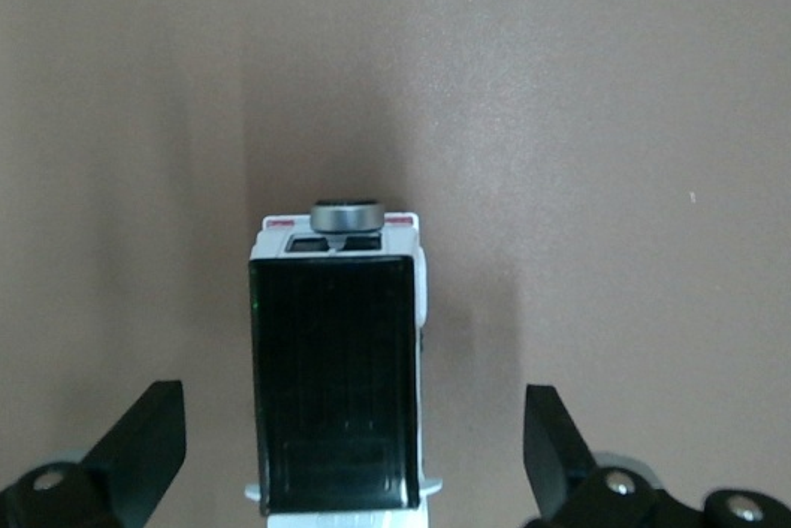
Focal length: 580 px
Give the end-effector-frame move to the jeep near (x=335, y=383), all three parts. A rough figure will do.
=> 0 cm to the left, 1 cm up, 2 cm back
